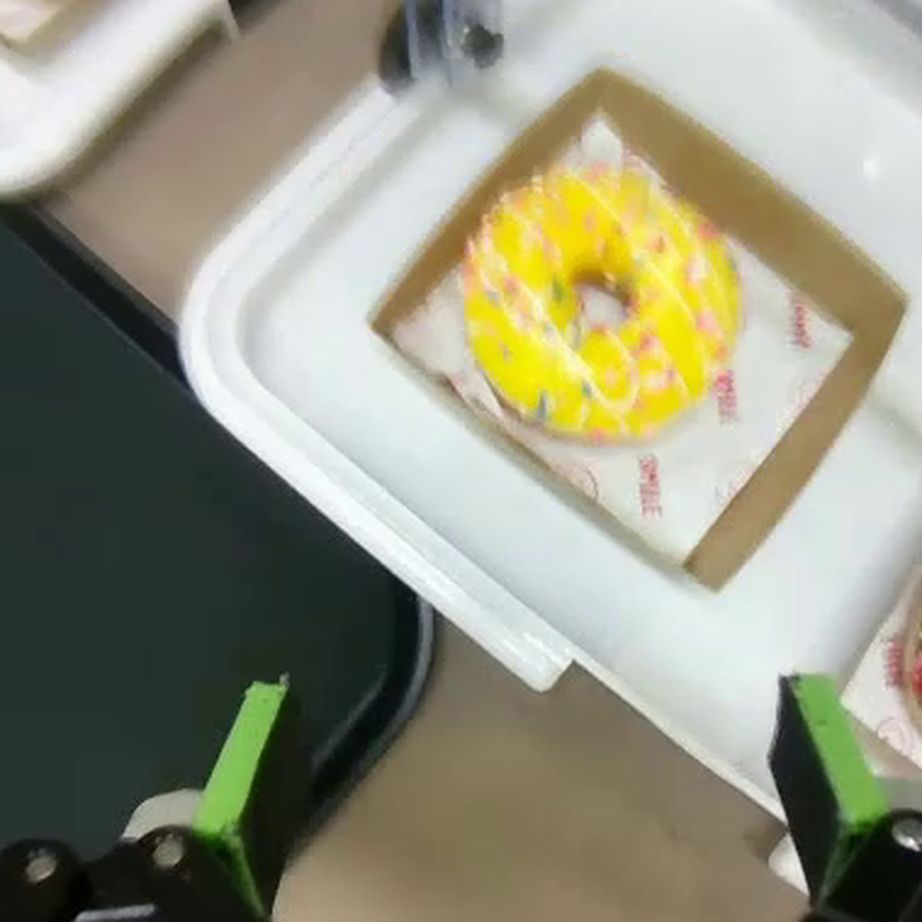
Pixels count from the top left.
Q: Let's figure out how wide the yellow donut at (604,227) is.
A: About 8.6 centimeters.
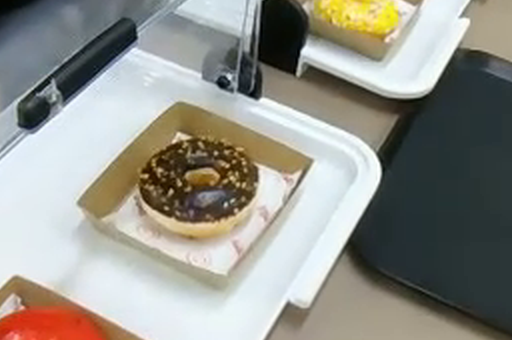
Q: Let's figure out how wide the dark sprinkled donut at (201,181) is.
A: About 9.0 centimeters.
